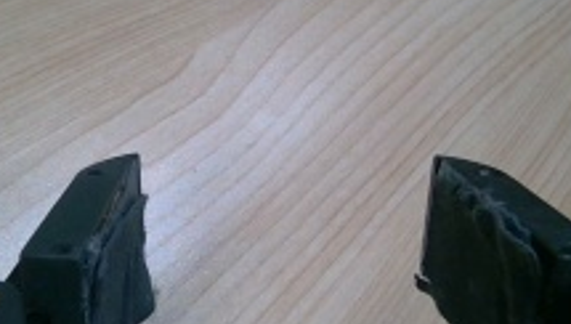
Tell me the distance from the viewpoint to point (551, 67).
The camera is 9.7 inches from point (551, 67).
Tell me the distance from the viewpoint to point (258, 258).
The camera is 6.1 inches from point (258, 258).
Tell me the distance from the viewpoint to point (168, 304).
The camera is 5.5 inches from point (168, 304).
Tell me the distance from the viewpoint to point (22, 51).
The camera is 6.3 inches from point (22, 51).
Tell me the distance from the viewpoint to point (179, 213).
The camera is 6.1 inches from point (179, 213).
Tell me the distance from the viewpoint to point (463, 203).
The camera is 3.7 inches from point (463, 203).
